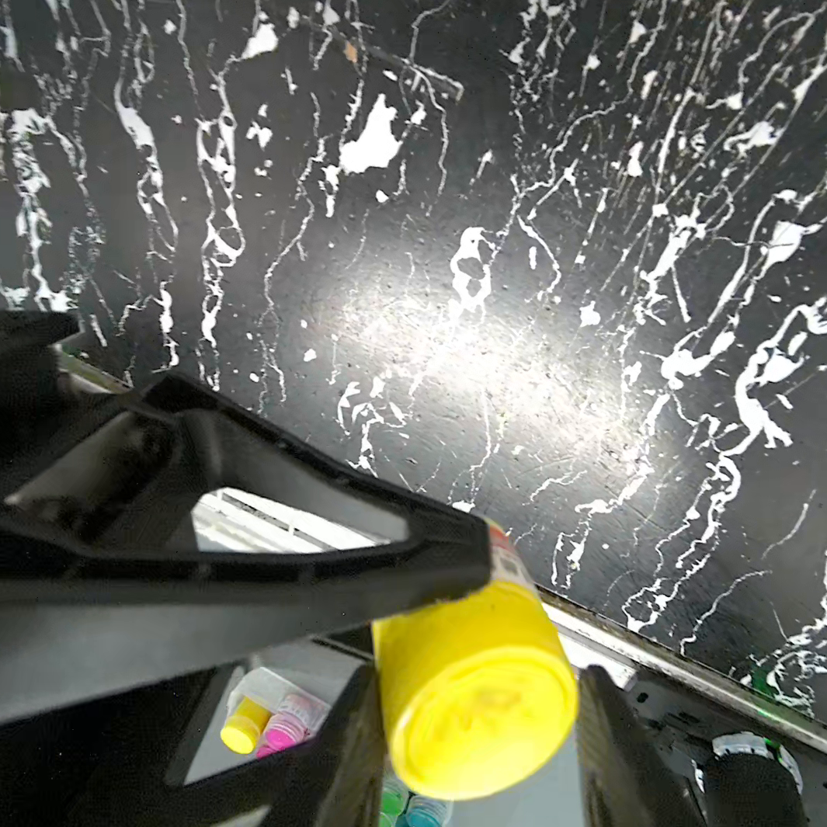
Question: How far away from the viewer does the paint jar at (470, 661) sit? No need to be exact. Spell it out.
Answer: eight centimetres

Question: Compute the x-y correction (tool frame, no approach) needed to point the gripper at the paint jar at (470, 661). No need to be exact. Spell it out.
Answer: zero centimetres to the left, two centimetres up

